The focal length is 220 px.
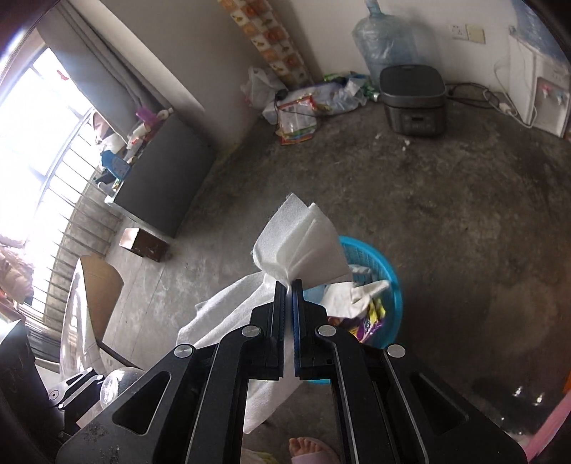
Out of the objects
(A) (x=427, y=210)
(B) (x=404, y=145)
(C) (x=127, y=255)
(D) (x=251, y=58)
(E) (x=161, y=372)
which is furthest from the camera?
(C) (x=127, y=255)

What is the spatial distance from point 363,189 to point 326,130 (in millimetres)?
381

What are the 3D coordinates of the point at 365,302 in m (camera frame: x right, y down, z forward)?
(0.102, 0.094, 0.284)

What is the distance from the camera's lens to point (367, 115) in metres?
0.80

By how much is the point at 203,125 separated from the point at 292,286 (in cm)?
128.2

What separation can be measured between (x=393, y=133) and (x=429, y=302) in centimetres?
60.3

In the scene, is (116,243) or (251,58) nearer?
(251,58)

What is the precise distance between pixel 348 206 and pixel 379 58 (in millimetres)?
668

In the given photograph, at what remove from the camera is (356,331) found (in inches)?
12.29

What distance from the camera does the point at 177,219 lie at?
41.36 inches

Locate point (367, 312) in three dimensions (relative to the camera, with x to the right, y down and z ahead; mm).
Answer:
(108, 112, 289)

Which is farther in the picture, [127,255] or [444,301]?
[127,255]

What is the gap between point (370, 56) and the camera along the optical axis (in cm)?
65.5

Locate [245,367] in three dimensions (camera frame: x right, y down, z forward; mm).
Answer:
(-16, 46, 65)

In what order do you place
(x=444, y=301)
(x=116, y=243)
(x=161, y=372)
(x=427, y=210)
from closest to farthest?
(x=161, y=372) < (x=444, y=301) < (x=427, y=210) < (x=116, y=243)

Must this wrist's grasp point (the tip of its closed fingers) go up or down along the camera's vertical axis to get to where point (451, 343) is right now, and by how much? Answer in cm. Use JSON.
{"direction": "down", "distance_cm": 21.2}

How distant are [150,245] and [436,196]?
1263 millimetres

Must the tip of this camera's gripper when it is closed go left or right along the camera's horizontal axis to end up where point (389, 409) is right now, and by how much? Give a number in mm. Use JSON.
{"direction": "right", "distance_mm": 30}

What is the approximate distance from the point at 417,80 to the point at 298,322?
0.79 metres

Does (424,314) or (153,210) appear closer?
(424,314)

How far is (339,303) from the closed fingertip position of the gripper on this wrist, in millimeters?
225

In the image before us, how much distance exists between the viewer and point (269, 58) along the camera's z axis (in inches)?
35.69

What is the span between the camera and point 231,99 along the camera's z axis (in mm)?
1021

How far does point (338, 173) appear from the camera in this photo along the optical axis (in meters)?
0.73

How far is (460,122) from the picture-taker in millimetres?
569

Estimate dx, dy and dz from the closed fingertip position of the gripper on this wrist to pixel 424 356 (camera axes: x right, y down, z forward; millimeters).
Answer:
(298, 240, 246)

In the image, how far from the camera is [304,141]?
2.940 ft
